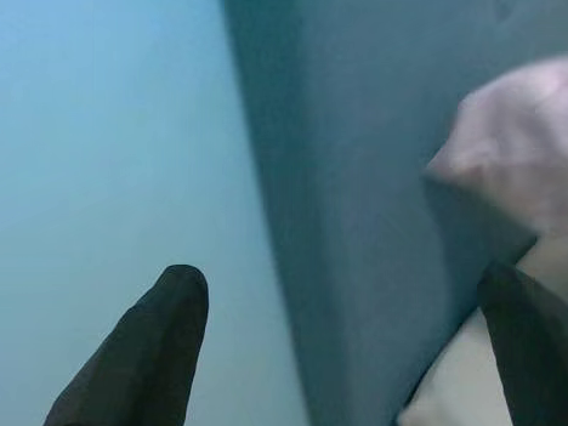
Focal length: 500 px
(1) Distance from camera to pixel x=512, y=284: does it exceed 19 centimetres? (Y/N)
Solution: N
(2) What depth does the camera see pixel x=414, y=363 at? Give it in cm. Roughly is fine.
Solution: 45 centimetres
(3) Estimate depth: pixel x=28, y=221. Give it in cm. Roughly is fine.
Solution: 31 centimetres
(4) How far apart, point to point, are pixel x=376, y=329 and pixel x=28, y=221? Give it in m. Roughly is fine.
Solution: 0.26 metres
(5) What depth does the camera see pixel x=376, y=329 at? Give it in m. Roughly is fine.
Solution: 0.40 metres
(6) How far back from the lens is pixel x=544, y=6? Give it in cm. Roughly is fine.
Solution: 43 centimetres
